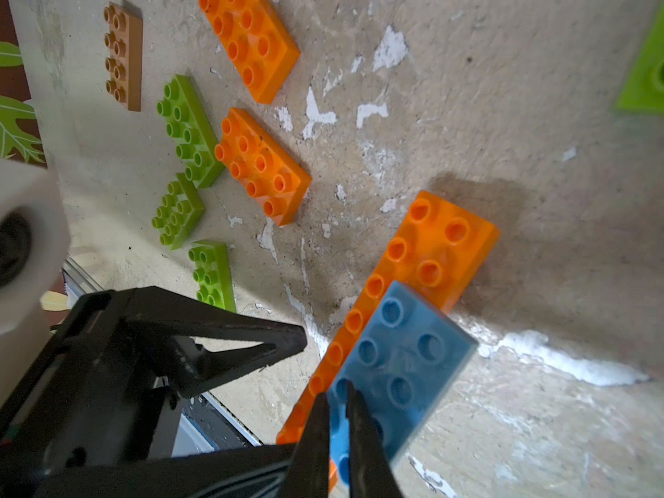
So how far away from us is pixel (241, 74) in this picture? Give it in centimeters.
roughly 15.2 cm
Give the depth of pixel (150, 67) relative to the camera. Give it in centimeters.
roughly 21.7 cm
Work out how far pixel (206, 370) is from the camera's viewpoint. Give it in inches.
roughly 6.2 in
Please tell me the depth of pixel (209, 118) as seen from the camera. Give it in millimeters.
roughly 190 mm
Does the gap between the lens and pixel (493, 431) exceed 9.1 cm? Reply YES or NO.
YES
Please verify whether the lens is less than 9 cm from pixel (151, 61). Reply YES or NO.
NO
